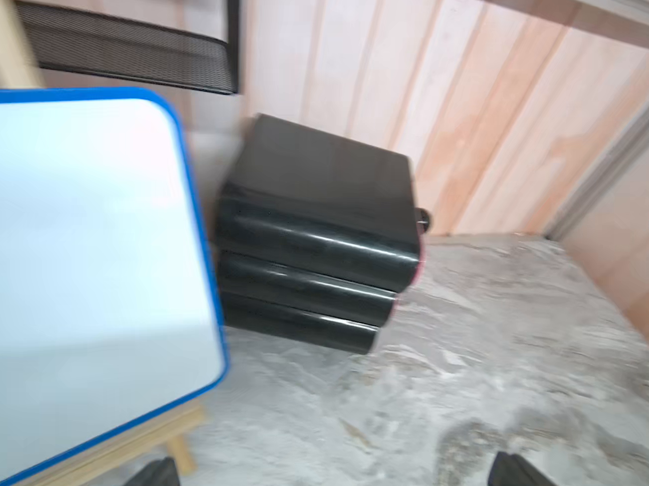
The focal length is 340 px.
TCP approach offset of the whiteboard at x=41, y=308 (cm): 9
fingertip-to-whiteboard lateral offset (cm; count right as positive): -15
